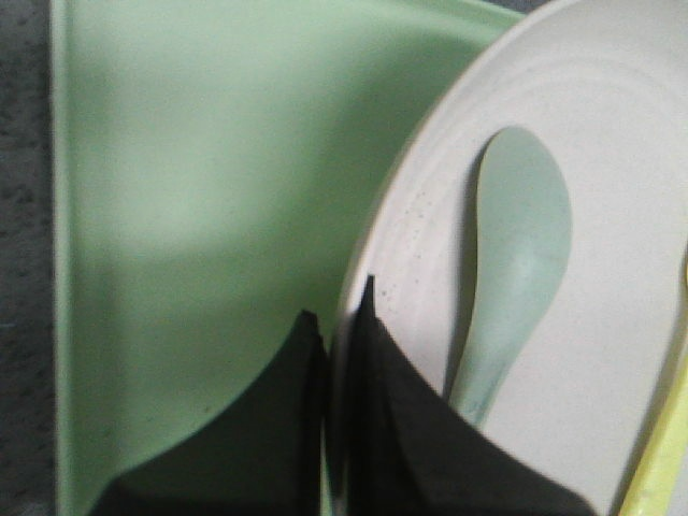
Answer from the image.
For this image, is the muted-green spoon at [516, 259] less than 28 cm away from the camera? Yes.
For this image, is pixel [645, 174] less than 13 cm away from the camera? No.
For this image, is pixel [491, 340] less than 8.5 cm away from the camera? No.
For this image, is pixel [333, 399] less than 5.6 cm away from the camera? No.
